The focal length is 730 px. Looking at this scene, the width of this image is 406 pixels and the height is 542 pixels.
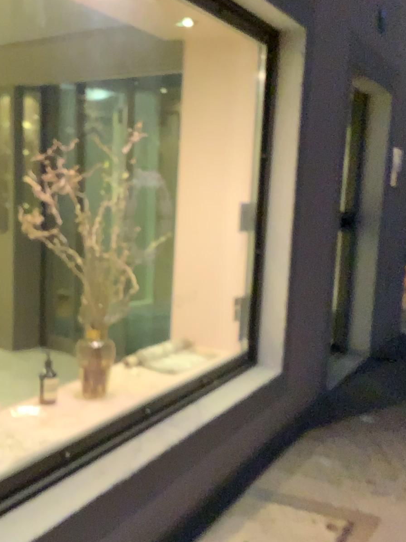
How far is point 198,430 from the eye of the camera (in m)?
2.94

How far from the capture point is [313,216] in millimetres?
4051

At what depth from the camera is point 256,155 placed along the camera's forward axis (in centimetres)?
368

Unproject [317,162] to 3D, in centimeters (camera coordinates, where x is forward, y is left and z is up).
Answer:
(401, -62, 59)

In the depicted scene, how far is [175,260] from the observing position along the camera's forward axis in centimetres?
390

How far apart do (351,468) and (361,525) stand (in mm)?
602

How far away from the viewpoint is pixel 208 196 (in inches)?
150

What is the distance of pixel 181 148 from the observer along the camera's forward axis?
3848mm

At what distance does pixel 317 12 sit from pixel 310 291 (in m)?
1.48

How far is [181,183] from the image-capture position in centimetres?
384

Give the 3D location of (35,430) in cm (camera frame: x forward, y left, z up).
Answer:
(243, 56, -54)

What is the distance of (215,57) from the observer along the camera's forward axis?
3.73 meters

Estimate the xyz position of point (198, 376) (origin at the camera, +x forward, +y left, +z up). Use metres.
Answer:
(3.24, 0.02, -0.47)

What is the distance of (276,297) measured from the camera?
12.3 feet

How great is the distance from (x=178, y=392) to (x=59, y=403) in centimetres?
53
